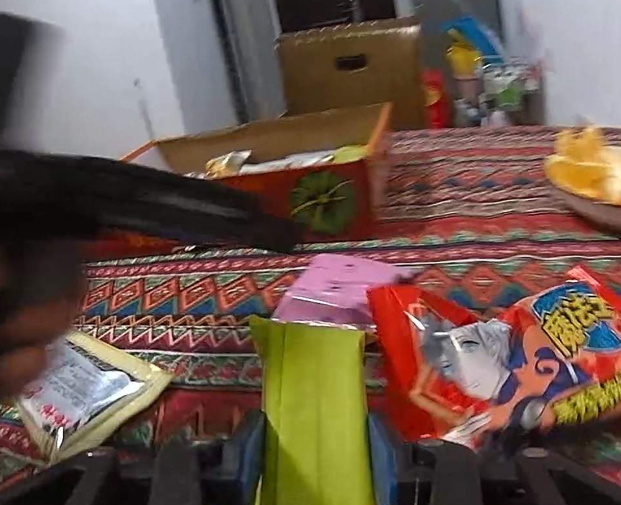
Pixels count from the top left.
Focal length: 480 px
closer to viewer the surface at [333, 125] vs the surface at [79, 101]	the surface at [333, 125]
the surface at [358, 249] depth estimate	38.1 cm
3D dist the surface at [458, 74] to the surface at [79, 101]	239.6 cm
